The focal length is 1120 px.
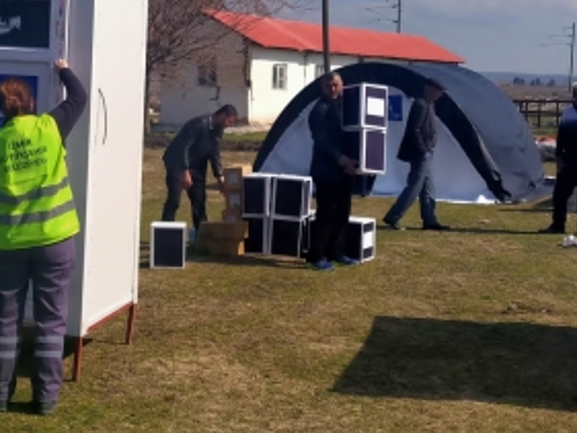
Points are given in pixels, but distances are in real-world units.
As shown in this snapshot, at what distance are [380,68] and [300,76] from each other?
107ft

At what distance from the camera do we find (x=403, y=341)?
8.41 metres

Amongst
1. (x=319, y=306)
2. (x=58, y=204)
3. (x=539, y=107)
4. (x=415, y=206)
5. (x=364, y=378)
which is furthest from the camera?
(x=539, y=107)

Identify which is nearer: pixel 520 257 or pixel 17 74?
pixel 17 74

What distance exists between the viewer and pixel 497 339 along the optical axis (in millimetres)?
8605

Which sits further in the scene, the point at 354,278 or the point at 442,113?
the point at 442,113

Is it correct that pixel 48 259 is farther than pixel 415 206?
No

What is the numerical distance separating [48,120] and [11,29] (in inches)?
41.1

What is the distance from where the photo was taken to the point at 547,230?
15072 mm

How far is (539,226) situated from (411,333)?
753 centimetres

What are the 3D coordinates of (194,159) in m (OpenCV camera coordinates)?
(-1.08, -0.66, 12.68)

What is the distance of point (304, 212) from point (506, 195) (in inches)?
291

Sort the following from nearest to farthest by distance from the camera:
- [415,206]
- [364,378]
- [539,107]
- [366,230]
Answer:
[364,378]
[366,230]
[415,206]
[539,107]

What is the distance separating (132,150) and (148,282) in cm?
308

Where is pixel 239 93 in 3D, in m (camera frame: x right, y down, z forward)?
(-2.00, -4.98, 45.07)

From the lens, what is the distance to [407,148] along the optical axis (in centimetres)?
1453

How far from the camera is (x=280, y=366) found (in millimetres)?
7585

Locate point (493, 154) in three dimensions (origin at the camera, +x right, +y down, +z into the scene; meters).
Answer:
(3.36, -1.02, 18.79)

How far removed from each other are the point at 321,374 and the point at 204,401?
103 centimetres

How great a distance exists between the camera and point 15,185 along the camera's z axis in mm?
5847

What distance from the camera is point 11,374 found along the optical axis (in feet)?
20.5

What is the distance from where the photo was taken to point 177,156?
12411mm

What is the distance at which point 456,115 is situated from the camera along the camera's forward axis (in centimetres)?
1838
